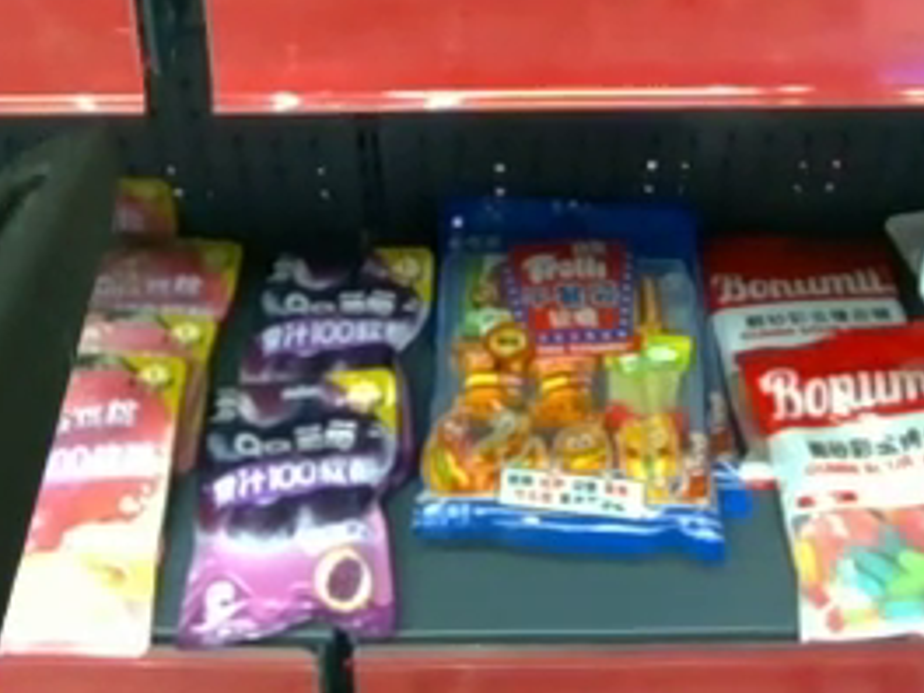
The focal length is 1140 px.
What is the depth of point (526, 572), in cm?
58.6
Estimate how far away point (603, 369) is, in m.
0.64
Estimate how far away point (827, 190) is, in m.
0.74
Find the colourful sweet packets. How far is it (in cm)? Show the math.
Location: (565, 379)
Endpoints: (440, 373), (706, 382)
Span in pixels = sqrt((706 - 440)^2 + (382 - 373)^2) = 266 px
Actual span: about 14.9 cm
Distance from the camera = focal length * actual span / span in pixels = 1140 * 14.9 / 266 = 63.9 cm
